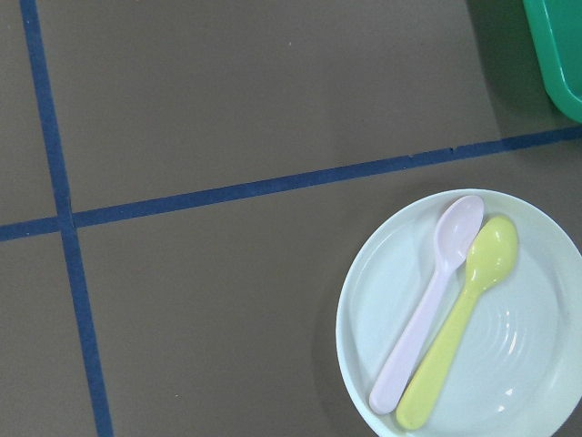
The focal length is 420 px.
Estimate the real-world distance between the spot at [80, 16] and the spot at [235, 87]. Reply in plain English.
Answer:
The spot at [80, 16] and the spot at [235, 87] sit about 10.9 cm from each other.
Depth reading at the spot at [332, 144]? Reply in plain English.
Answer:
Along the camera's viewing axis, the spot at [332, 144] is 28.9 cm out.
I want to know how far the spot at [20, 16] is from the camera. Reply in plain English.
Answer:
In this image, the depth of the spot at [20, 16] is roughly 26.8 cm.
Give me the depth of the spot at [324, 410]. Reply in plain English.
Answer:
The range from the camera to the spot at [324, 410] is 28.7 cm.
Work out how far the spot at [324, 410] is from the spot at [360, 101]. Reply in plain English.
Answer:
The Euclidean distance from the spot at [324, 410] to the spot at [360, 101] measures 21.2 cm.
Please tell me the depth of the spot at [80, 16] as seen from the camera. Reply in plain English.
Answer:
From where the picture was taken, the spot at [80, 16] is about 27.3 cm away.
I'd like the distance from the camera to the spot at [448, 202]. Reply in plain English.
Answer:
In this image, the depth of the spot at [448, 202] is roughly 28.3 cm.
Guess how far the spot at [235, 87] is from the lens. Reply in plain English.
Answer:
The distance from the camera to the spot at [235, 87] is 28.3 cm.
